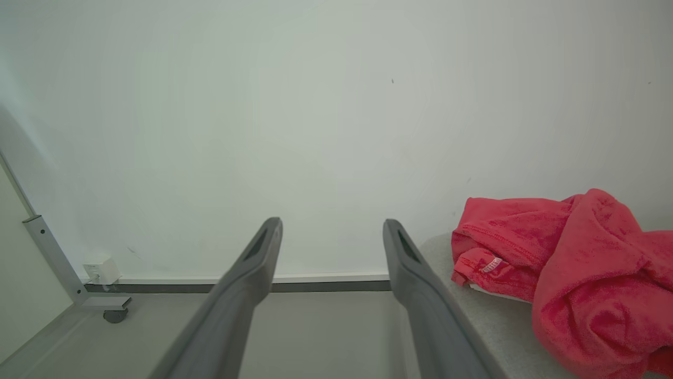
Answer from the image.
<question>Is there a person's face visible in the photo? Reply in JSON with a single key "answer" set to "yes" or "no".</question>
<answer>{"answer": "no"}</answer>
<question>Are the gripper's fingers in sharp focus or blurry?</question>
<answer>The gripper's fingers look soft and a little blurry.</answer>
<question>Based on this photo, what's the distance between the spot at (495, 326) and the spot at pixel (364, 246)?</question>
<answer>489 mm</answer>
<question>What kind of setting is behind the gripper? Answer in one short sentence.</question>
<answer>It is an indoor space with a plain white wall.</answer>
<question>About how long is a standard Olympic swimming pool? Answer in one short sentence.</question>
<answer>An Olympic swimming pool is 50 metres long.</answer>
